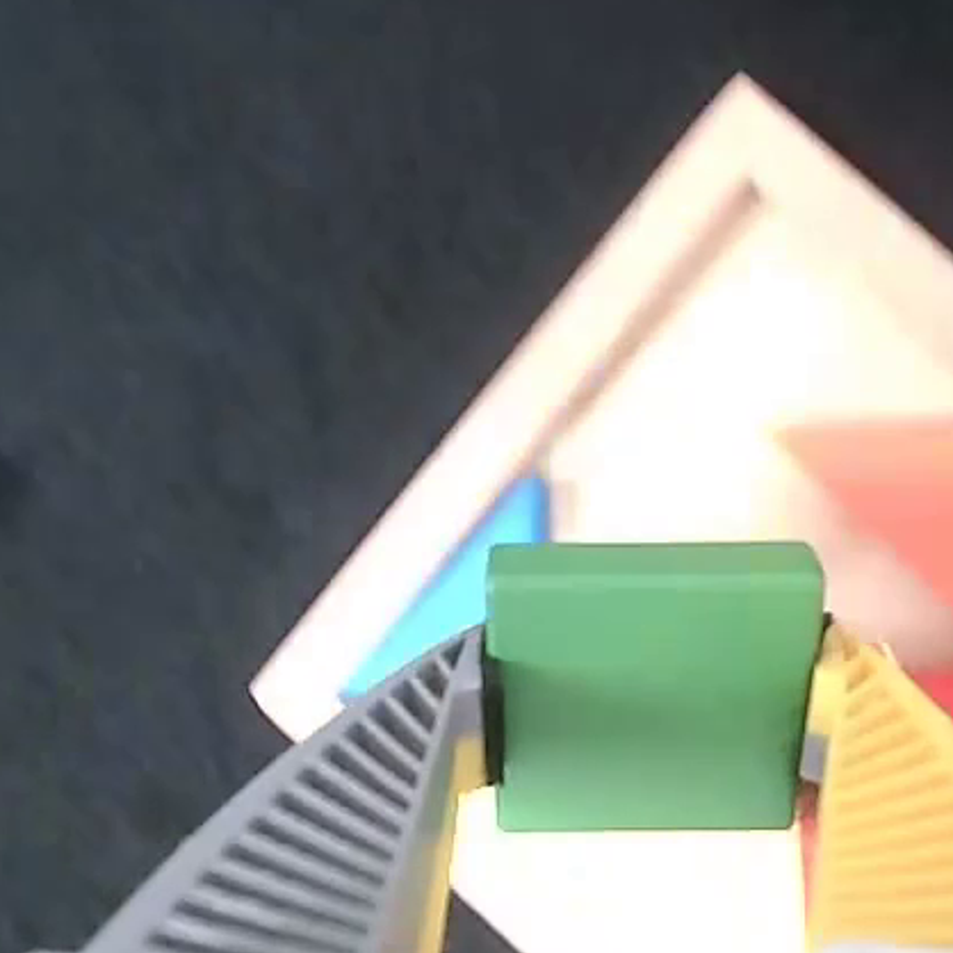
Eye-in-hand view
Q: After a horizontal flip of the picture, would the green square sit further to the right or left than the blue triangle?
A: Left
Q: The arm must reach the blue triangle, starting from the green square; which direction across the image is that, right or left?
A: Left
